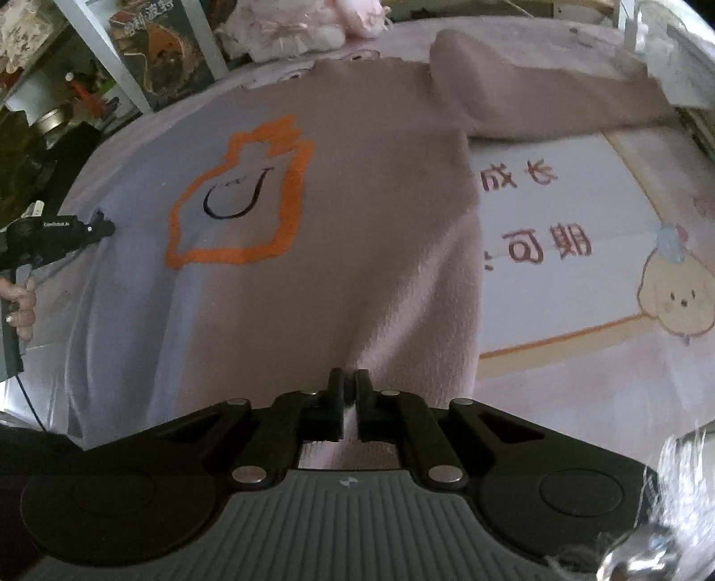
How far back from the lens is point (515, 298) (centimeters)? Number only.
17.9

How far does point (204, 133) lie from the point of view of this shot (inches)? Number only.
13.5

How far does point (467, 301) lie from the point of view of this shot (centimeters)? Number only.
15.8

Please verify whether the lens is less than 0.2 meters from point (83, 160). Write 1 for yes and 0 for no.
0

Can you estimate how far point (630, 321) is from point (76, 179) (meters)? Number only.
0.869

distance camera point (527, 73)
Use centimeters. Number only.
25.1

